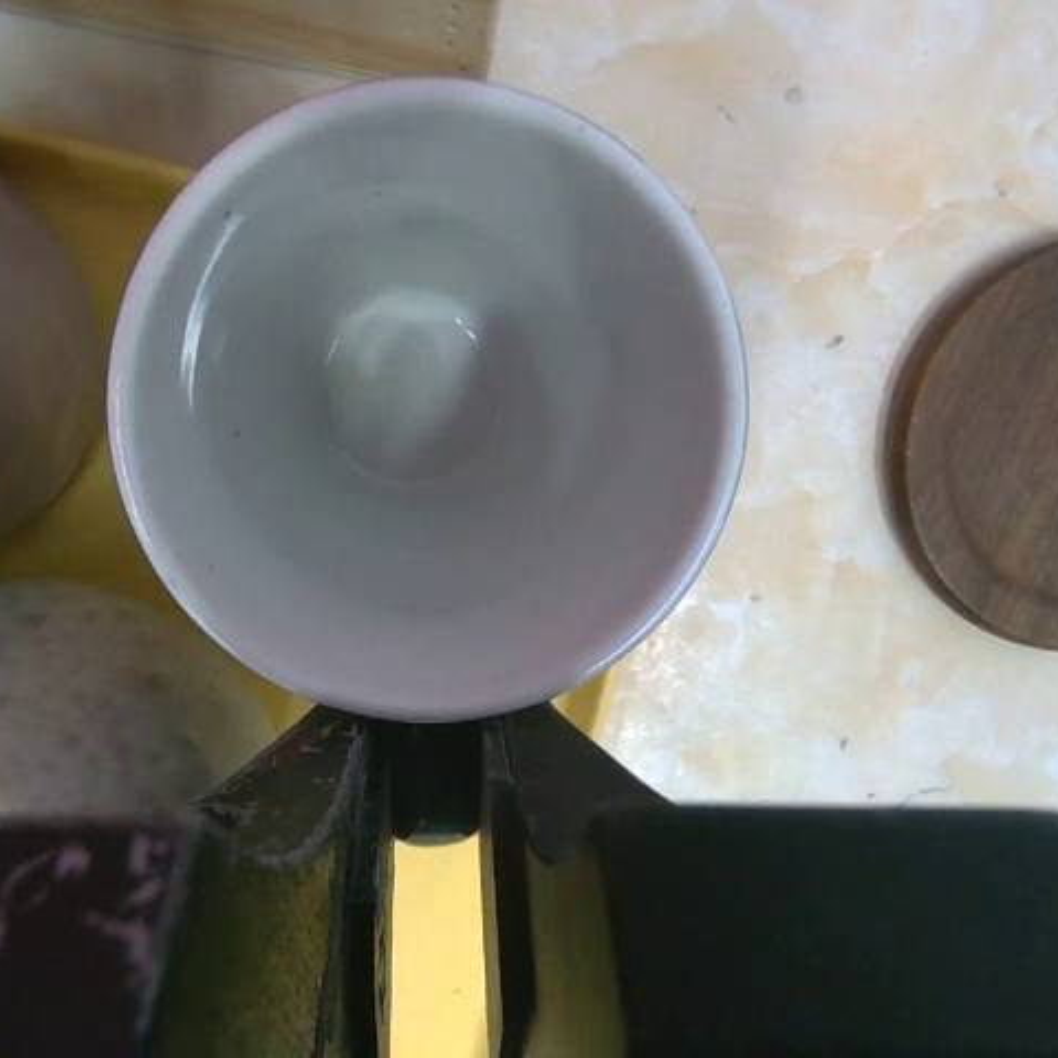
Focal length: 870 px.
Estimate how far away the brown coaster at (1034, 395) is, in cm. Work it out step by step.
True span: about 8.3 cm
Edges: (1032, 254), (1032, 644)
Apparent span = 644 - 254 = 390 px
Distance = focal length * true span / apparent span = 870 * 8.3 / 390 = 18.5 cm
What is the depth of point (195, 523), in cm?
10.8
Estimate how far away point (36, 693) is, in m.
0.11
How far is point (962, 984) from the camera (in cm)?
3.0
